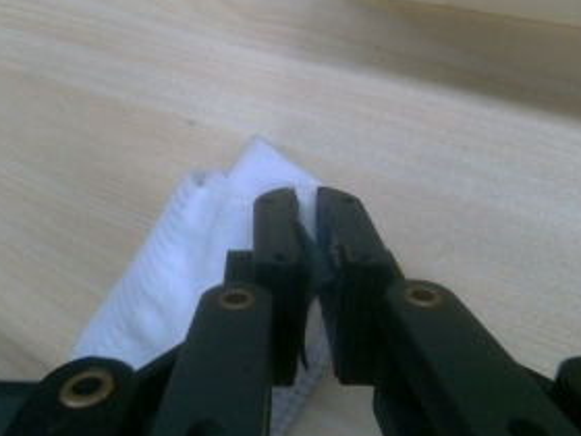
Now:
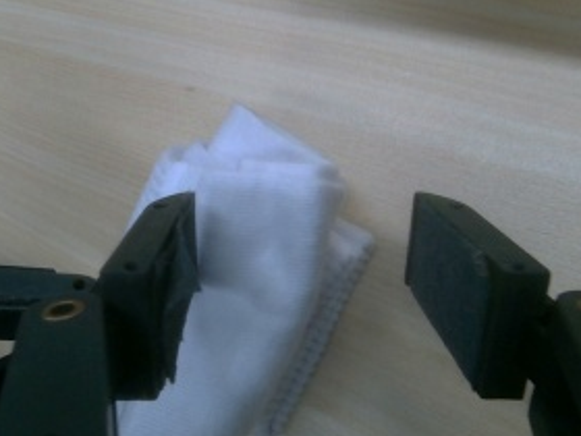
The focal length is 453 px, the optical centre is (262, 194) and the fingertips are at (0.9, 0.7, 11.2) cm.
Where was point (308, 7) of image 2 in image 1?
[305, 52]
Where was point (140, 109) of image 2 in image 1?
[142, 139]
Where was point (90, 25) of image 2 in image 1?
[94, 57]
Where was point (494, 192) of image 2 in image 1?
[473, 229]
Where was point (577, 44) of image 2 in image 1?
[546, 99]
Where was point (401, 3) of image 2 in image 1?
[390, 53]
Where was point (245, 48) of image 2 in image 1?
[246, 87]
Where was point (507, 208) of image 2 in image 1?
[484, 244]
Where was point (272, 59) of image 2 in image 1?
[271, 98]
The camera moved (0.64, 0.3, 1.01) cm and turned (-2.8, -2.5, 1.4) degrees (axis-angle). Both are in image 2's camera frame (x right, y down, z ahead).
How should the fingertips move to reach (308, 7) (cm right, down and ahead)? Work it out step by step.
In image 1: (305, 52)
Lens distortion: small
Without the rotation = (305, 52) rotated by (2.8, 2.5, -1.4) degrees = (322, 25)
Disparity in y = 25 − 7 = 18 px
Pixels from centre = 25 − 194 = -169 px
Depth = (focal length × move down − pixels from centre × move ahead) ÷ disparity = (453 × 0.3 − (-169) × 1.01) ÷ 18 = (135.9 − (-170.69)) ÷ 18 = 306.59 ÷ 18 = 17.0 cm
Right of the camera = (x − centre x) × depth ÷ focal length = (308 − 262) × 17.0 ÷ 453 = 1.7 cm
Down from the camera = (y − centre y) × depth ÷ focal length = (7 − 194) × 17.0 ÷ 453 = -7.0 cm
From the fingertips = (right, down, depth) − fingertips = (1.7, -7.0, 17.0) − (0.9, 0.7, 11.2) = (0.8, -7.7, 5.8) cm
Between the fingers? no
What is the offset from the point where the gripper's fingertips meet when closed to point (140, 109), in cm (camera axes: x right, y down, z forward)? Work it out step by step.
In image 1: (142, 139)
Lens distortion: small
Without the rotation = (142, 139) rotated by (2.8, 2.5, -1.4) degrees = (161, 120)
Disparity in x = 161 − 140 = 21 px
Pixels from centre = 161 − 262 = -101 px
Depth = (focal length × move right − pixels from centre × move ahead) ÷ disparity = (453 × 0.64 − (-101) × 1.01) ÷ 21 = (289.92 − (-102.01)) ÷ 21 = 391.93 ÷ 21 = 18.7 cm
Right of the camera = (x − centre x) × depth ÷ focal length = (140 − 262) × 18.7 ÷ 453 = -5.0 cm
Down from the camera = (y − centre y) × depth ÷ focal length = (109 − 194) × 18.7 ÷ 453 = -3.5 cm
From the fingertips = (right, down, depth) − fingertips = (-5.0, -3.5, 18.7) − (0.9, 0.7, 11.2) = (-5.9, -4.2, 7.5) cm
Between the fingers? no
